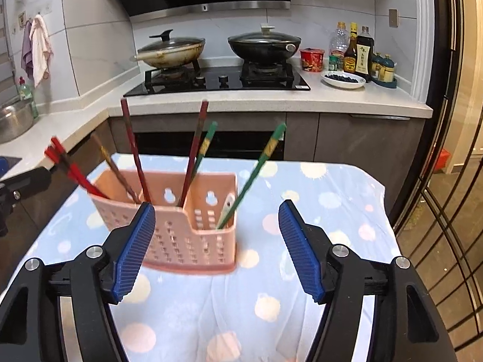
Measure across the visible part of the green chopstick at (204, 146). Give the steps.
Actual size ≈ 7.5 cm
Opposite edges: (190, 178), (215, 121)
Apparent size = √((215 − 190)² + (178 − 121)²) = 62 px
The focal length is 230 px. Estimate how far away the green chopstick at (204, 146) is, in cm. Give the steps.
Depth = focal length × actual size / apparent size = 230 × 7.5 / 62 = 27.8 cm
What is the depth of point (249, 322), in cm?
23.4
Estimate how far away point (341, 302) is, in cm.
5.1
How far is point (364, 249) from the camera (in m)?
0.300
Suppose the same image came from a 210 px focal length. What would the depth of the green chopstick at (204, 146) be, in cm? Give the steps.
Depth = focal length × actual size / apparent size = 210 × 7.5 / 62 = 25.4 cm
